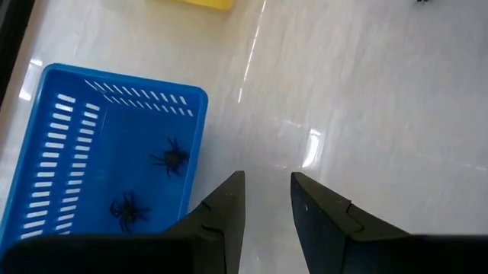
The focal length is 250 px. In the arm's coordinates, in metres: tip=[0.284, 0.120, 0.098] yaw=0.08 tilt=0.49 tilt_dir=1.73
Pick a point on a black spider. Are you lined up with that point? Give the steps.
Black spider: at (124, 210)
Spot straight below the gripper: (263, 178)
Offset right in the image ≈ -0.120 m
Offset up in the image ≈ -0.028 m
Image right, in the arm's axes = (cos(yaw), sin(yaw)) = (cos(0.08), sin(0.08)) = (0.997, 0.080)
Image up, in the arm's axes = (-sin(yaw), cos(yaw)) = (-0.080, 0.997)
Move = offset right * image right + offset up * image up = -0.120 * (0.997, 0.080) + (-0.028) * (-0.080, 0.997) = (-0.117, -0.038) m
Target = tip + move = (0.284, 0.120) + (-0.117, -0.038) = (0.167, 0.082) m
Distance to move = sqrt((-0.117)^2 + (-0.038)^2) = 0.123 m
Lined up (within 0.02 m)? 0.123 >= 0.02, so no
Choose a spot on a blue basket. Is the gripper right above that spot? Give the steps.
Blue basket: at (107, 116)
Spot straight below the gripper: (263, 178)
Offset right in the image ≈ -0.136 m
Offset up in the image ≈ 0.054 m
Image right, in the arm's axes = (cos(yaw), sin(yaw)) = (cos(0.08), sin(0.08)) = (0.997, 0.080)
Image up, in the arm's axes = (-sin(yaw), cos(yaw)) = (-0.080, 0.997)
Move = offset right * image right + offset up * image up = -0.136 * (0.997, 0.080) + 0.054 * (-0.080, 0.997) = (-0.140, 0.043) m
Target = tip + move = (0.284, 0.120) + (-0.140, 0.043) = (0.144, 0.163) m
Distance to move = sqrt((-0.140)^2 + 0.043^2) = 0.146 m
Lined up (within 0.02 m)? 0.146 >= 0.02, so no
